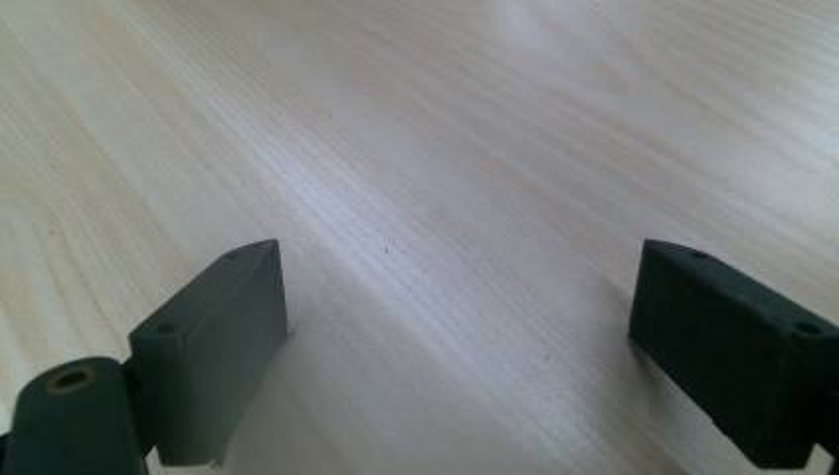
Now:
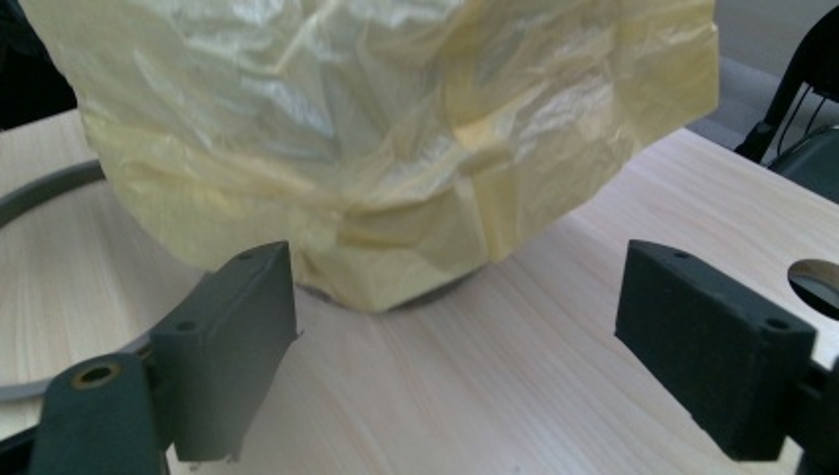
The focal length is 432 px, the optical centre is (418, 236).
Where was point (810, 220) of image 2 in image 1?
out of view
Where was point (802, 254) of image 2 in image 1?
out of view
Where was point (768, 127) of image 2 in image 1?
out of view
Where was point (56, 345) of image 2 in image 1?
out of view
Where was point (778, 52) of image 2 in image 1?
out of view
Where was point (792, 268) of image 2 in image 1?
out of view
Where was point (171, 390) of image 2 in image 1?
on the gripper
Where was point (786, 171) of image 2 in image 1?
out of view
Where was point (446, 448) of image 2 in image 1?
out of view
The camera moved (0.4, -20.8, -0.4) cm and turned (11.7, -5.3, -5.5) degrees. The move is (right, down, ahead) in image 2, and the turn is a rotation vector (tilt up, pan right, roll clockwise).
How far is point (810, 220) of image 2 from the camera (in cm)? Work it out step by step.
Same point in image 1: out of view, so can't triangulate
Estimated depth: about 31.0 cm
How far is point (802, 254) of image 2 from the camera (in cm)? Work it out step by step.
Same point in image 1: out of view, so can't triangulate
Estimated depth: about 29.1 cm
